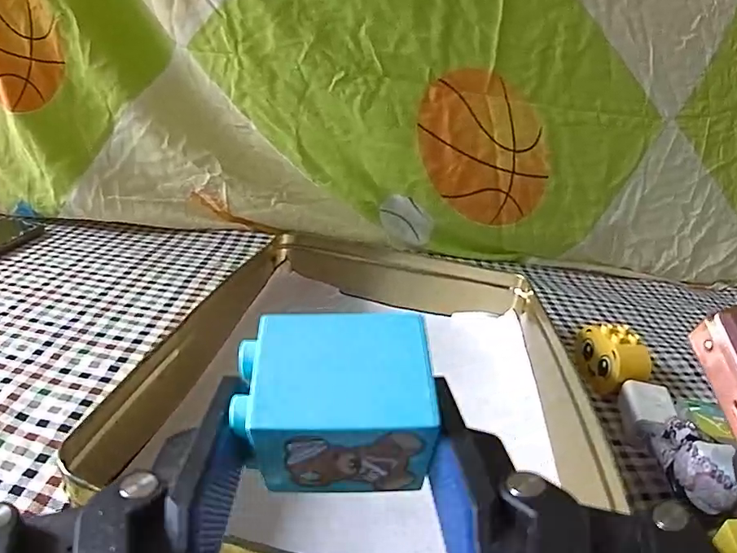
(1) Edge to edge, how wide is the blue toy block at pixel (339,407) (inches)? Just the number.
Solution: 1.7
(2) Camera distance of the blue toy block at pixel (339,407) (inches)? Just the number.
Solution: 3.7
